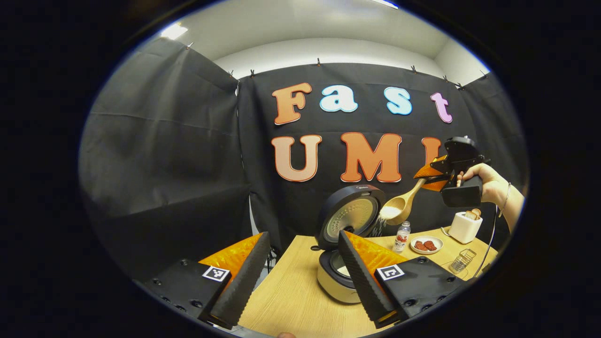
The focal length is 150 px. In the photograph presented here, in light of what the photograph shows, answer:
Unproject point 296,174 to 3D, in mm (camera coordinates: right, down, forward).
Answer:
(-24, 32, 920)

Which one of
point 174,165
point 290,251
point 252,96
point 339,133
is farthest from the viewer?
point 252,96

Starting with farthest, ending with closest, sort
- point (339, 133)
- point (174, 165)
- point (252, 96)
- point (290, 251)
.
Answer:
1. point (252, 96)
2. point (339, 133)
3. point (290, 251)
4. point (174, 165)

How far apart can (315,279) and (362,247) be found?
504mm

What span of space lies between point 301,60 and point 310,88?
1.251 feet

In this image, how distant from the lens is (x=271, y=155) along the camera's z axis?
39.52 inches

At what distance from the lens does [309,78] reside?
858 mm

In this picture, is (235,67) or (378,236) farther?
(235,67)

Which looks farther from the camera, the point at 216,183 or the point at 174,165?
the point at 216,183

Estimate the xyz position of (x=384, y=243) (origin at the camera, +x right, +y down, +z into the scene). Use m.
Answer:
(0.467, 0.465, 0.648)

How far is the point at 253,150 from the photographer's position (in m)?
1.001

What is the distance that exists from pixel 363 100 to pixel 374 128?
0.216 metres

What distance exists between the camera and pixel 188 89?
0.525 metres

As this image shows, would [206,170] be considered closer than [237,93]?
Yes

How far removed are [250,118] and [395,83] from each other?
3.444 ft

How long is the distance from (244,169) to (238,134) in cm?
29.6

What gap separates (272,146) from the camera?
38.79 inches

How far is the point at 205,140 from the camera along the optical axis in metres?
0.692

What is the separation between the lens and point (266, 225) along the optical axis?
3.431ft

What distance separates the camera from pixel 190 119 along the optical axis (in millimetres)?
576

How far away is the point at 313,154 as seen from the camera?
2.876 feet

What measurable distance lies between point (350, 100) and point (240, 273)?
0.978 meters

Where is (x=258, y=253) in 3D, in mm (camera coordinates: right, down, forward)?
(-35, 81, 106)
